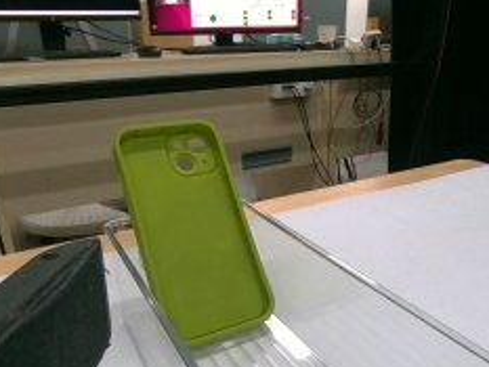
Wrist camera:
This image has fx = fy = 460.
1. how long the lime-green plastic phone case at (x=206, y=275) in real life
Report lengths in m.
About 0.152 meters
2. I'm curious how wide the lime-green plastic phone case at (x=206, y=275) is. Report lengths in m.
About 0.074 meters
